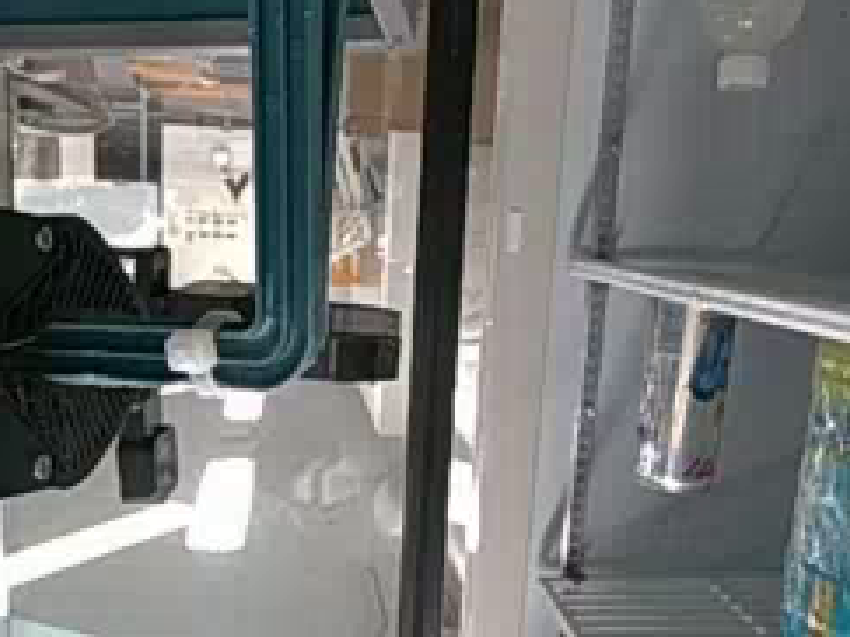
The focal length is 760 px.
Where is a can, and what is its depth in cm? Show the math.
Pixel: (687, 365)
Endpoints: (644, 394), (721, 403)
Size in the image = √((721 - 644)² + (403 - 394)²) = 78 px
Actual size ≈ 4.9 cm
Distance = focal length · actual size / size in the image = 760 · 4.9 / 78 = 47.7 cm
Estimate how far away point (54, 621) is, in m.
0.832
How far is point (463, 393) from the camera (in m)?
0.691
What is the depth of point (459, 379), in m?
0.685
